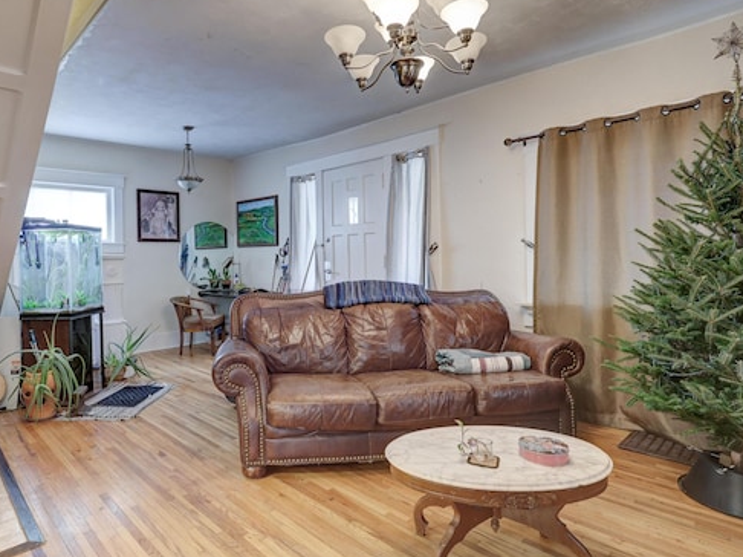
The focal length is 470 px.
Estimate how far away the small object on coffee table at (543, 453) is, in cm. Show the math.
Edge pixels: (518, 449), (569, 453)
Physical size: about 18.2 cm
Size in pixels = sqrt((569 - 518)^2 + (453 - 449)^2) = 51 px
Depth = focal length * physical size / size in pixels = 470 * 18.2 / 51 = 167.7 cm
